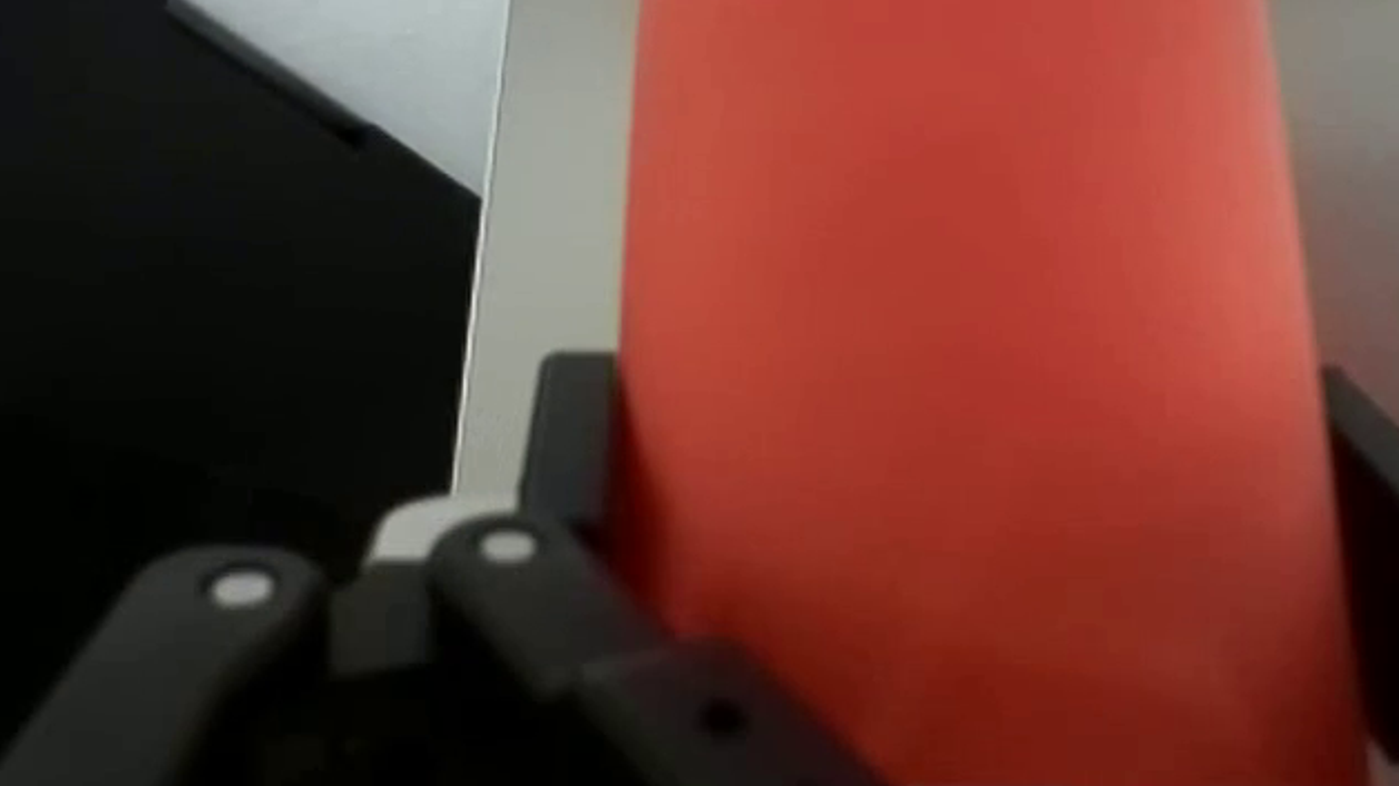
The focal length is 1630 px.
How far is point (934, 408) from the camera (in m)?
0.131
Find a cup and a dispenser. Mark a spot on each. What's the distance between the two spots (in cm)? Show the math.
Cup: pixel (961, 79), depth ≈ 14.0 cm
Dispenser: pixel (560, 188), depth ≈ 32.5 cm
Gap in the image plane ≈ 4.5 cm
Depth gap = 32.5 - 14.0 = 18.5 cm
Straight-line distance = sqrt(gap in the image plane^2 + depth gap^2) = sqrt(4.5^2 + 18.5^2) = 19.0 cm
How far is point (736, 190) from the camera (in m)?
0.145
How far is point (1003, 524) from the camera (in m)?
0.128
